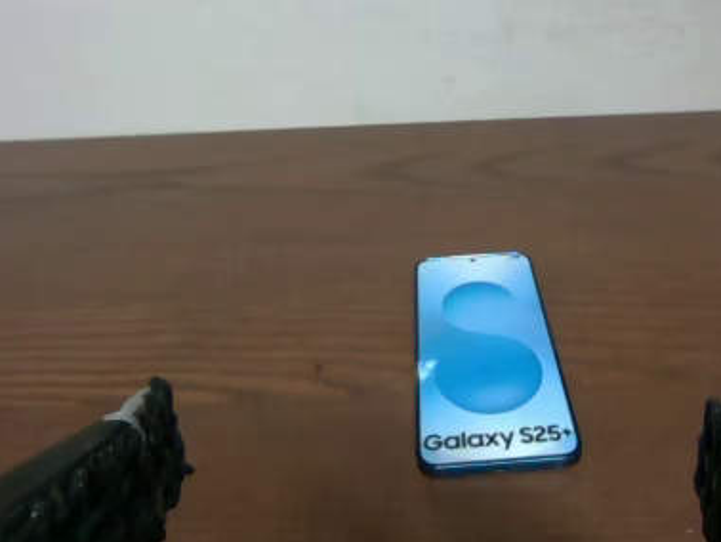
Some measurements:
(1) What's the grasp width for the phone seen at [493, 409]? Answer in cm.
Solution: About 7 centimeters
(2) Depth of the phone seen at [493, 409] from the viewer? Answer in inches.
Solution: About 12 inches
